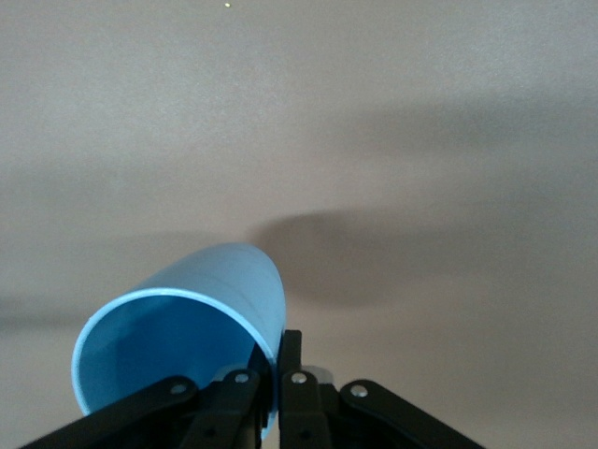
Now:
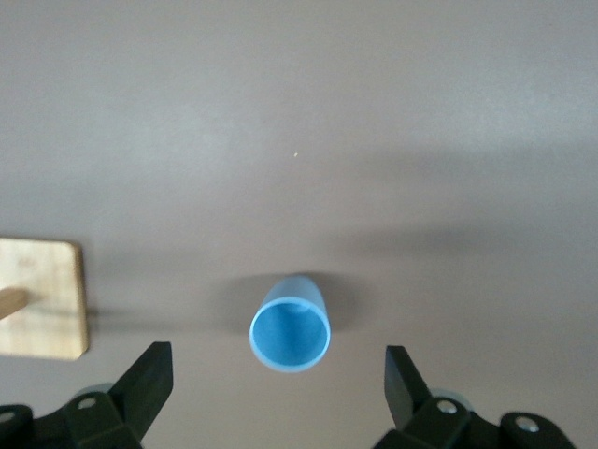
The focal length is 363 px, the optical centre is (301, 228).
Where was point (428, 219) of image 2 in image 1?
[476, 108]
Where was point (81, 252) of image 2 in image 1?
out of view
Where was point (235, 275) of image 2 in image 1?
[157, 231]
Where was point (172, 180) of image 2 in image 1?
[23, 73]
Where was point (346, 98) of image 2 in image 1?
out of view
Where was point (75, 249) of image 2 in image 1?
out of view
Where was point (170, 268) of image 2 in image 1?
[53, 228]
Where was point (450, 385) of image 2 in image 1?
[513, 383]
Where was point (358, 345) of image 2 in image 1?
[364, 331]
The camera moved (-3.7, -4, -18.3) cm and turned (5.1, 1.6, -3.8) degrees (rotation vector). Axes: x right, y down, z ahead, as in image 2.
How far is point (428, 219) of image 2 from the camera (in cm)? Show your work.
Same point in image 1: (476, 108)
Lens distortion: small
With the camera's turn undone = (476, 108) rotated by (-5.1, -1.6, 3.8) degrees = (466, 155)
Parallax in y = 155 - 219 = -64 px
Pixels from centre = 155 - 228 = -73 px
Depth = (focal length * move down - pixels from centre * move ahead) / parallax = (363 * (-4) - (-73) * (-18.3)) / (-64) = (-1452 - 1335.9) / (-64) = -2787.9 / (-64) = 43.6 cm
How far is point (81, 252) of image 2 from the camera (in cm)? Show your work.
Same point in image 1: out of view, so can't triangulate
Estimated depth: about 46.0 cm
